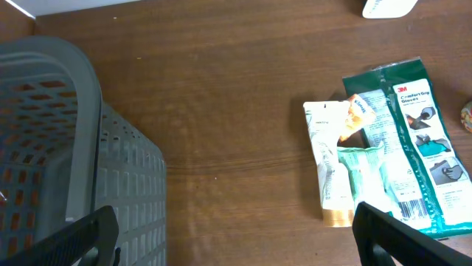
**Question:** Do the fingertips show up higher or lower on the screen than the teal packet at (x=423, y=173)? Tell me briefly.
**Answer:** In the picture, the fingertips appear lower than the teal packet at (x=423, y=173).

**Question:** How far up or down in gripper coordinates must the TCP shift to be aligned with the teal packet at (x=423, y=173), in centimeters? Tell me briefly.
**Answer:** The gripper should go 15.8 centimeters down.

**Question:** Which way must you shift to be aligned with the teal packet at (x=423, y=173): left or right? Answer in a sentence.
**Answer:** Horizontally, the teal packet at (x=423, y=173) is offset from the gripper to the right.

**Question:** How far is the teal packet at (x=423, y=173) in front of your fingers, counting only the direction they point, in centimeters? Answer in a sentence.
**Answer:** The remaining forward travel before the fingers are even with the teal packet at (x=423, y=173) is 25.1 centimeters.

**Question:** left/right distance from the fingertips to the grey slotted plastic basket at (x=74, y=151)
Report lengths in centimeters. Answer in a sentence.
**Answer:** The left-right offset of the grey slotted plastic basket at (x=74, y=151) with respect to the end effector is 11.7 centimeters to the left.

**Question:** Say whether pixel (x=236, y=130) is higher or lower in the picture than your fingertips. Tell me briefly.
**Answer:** Pixel (x=236, y=130) is higher in the picture.

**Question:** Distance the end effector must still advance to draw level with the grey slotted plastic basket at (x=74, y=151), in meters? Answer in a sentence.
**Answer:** The gripper's remaining advance to be level with the grey slotted plastic basket at (x=74, y=151) is 0.078 meters.

